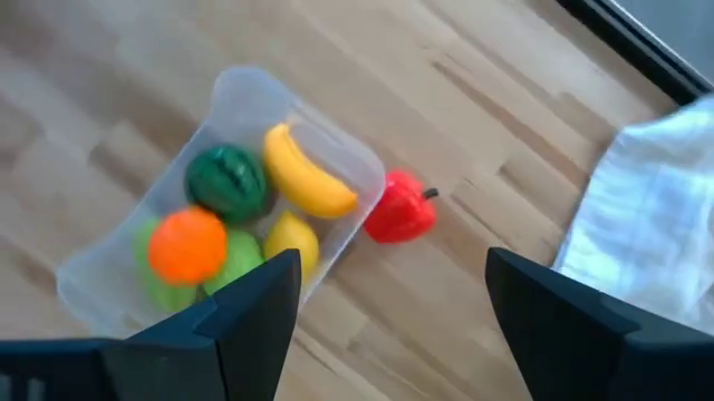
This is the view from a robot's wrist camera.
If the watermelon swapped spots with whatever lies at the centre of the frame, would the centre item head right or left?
left
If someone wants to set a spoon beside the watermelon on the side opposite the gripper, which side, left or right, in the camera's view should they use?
left
